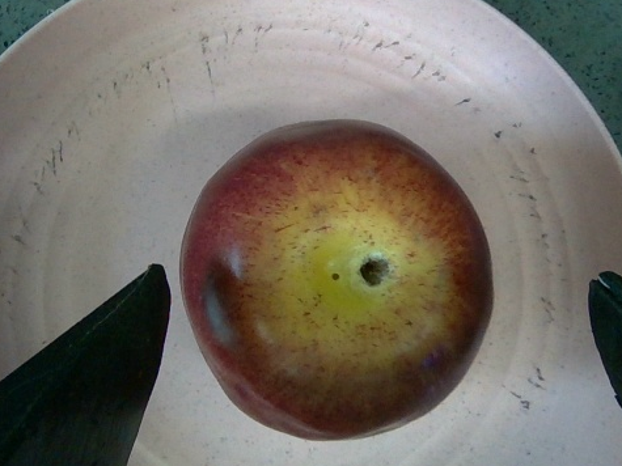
Operator: Suppose the fingers open to 10 centimeters. Is the apple narrow enough to slip between them?
Robot: Yep.
Operator: Thinking about the plate at <58, 183>, would the apple need to go farther away from the camera or closer to the camera to end up in the same spot?
Robot: Farther.
Operator: in this photo, which way does the apple have to slide to end up at the plate at <58, 183>: right or left?
Robot: Left.
Operator: Which is it in the photo: is the plate at <58, 183> up or down from the apple?
Robot: Up.
